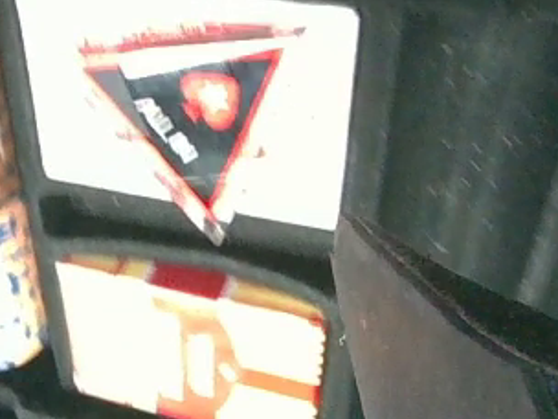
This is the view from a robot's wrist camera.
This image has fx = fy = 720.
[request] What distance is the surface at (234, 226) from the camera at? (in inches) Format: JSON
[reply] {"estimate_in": 8.5}
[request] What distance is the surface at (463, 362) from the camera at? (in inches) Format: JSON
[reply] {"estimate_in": 3.5}
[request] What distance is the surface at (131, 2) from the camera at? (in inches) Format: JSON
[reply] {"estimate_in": 6.9}
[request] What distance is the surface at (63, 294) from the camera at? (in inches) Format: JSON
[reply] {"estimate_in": 9.8}
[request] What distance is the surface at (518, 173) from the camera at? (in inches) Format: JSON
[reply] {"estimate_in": 7.7}
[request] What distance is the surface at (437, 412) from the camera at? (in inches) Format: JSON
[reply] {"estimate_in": 3.9}
